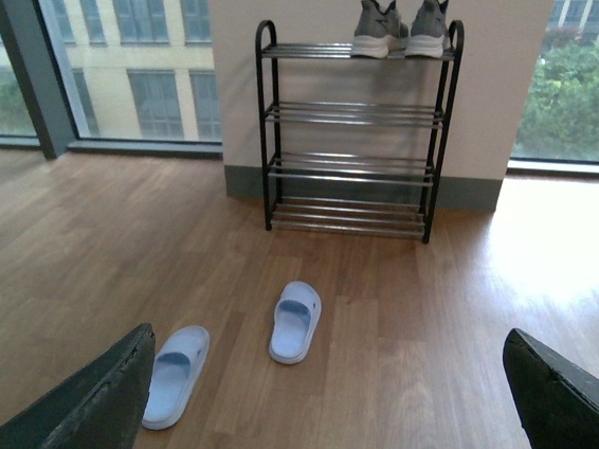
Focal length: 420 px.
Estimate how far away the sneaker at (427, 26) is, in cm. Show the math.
Actual span ≈ 7.7 cm
Edges: (412, 26), (447, 27)
Span in pixels = sqrt((447 - 412)^2 + (27 - 26)^2) = 35 px
Distance from the camera = focal length * actual span / span in pixels = 420 * 7.7 / 35 = 92.4 cm
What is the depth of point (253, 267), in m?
1.064
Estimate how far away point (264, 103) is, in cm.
122.8
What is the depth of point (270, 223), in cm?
121.0
